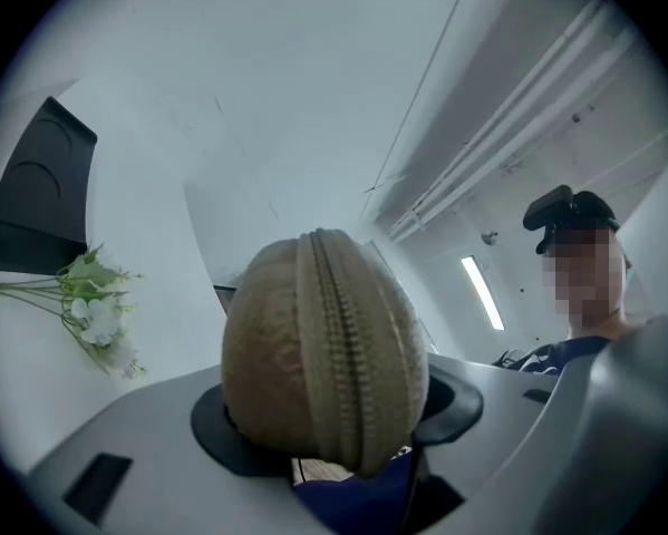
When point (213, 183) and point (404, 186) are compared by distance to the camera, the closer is point (213, 183).
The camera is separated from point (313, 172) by 3.4 feet.
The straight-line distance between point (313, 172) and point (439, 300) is 10.7 feet.
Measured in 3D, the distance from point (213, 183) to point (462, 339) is 14.2 feet.
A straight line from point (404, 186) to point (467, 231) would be 4.5 feet long.
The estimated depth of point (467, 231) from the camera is 7.7 feet.
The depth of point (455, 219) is 8.0 feet.
